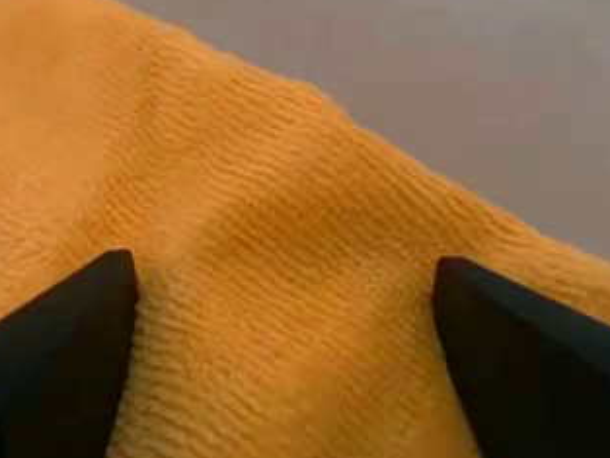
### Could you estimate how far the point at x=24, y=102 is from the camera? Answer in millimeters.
Around 118 mm.

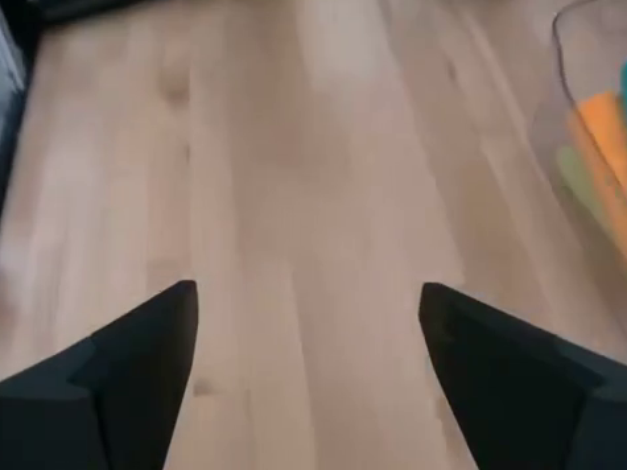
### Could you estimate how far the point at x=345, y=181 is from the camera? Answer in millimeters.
Around 408 mm.

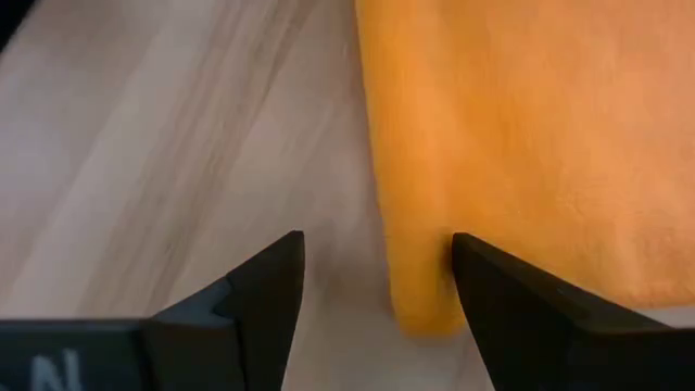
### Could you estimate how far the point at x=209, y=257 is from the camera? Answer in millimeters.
Around 110 mm.

